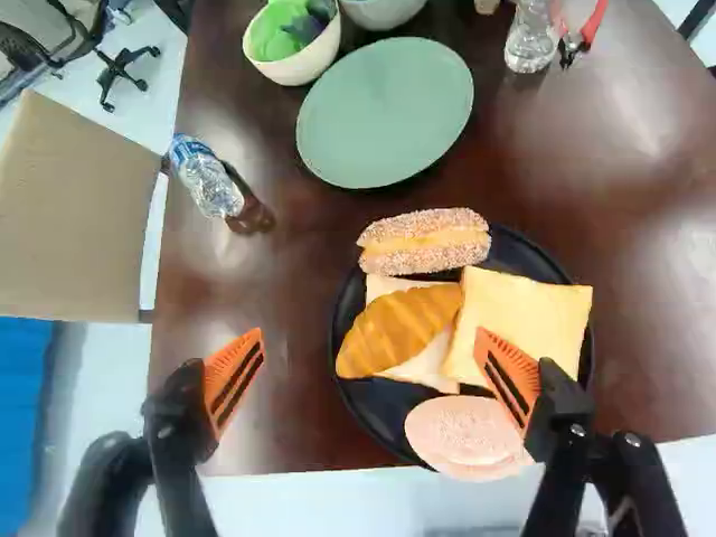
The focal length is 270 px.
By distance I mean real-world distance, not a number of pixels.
Prompt: What's the spatial distance between point <133, 444> and point <63, 286>? A rough figure will do.
Response: 0.56 m

Prompt: Tell me the distance from the camera to point <322, 510>. A rough figure will do.
Response: 0.89 m

Prompt: Find the distance between point <260, 115> and the camera. A rough figure will do.
Response: 0.45 m

Prompt: nearer the camera? point <63, 286> or point <644, 458>
Response: Point <644, 458>

Prompt: Along the viewing direction, how far away is point <308, 216>? A rough figure will do.
Response: 0.37 m

